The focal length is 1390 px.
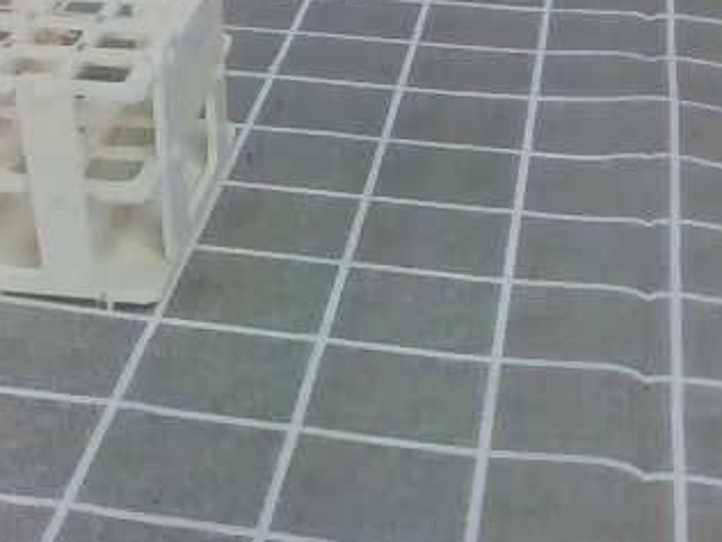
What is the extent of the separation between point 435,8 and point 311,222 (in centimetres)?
17.1

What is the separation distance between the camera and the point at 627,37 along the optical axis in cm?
55.1

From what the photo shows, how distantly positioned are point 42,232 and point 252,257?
0.067 meters

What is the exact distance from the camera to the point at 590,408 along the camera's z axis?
1.183ft

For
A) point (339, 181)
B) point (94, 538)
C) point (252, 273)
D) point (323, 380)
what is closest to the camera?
point (94, 538)

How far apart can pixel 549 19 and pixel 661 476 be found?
0.268 metres

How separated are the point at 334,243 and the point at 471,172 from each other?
62 mm

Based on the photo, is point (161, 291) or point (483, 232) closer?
point (161, 291)

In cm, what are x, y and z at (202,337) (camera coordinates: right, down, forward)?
(-4.4, 1.8, 38.1)

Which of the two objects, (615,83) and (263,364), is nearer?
(263,364)

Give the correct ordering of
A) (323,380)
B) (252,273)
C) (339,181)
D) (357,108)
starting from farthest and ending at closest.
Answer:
(357,108) > (339,181) > (252,273) > (323,380)

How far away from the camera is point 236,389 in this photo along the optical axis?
36.2 cm

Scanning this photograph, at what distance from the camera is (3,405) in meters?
0.354

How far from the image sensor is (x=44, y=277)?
0.389m

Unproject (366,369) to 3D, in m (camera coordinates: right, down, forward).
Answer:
(0.002, 0.026, 0.372)

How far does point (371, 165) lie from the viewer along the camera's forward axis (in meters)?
0.463

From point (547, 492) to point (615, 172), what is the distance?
0.160 meters

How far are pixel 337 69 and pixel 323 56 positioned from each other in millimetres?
12

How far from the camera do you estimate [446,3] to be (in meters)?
0.574

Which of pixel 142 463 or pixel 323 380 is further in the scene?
pixel 323 380

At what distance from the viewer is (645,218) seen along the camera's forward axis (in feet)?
1.445

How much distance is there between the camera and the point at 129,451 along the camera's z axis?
1.118 ft

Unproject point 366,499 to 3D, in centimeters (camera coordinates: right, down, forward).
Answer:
(0.2, 5.5, 32.9)
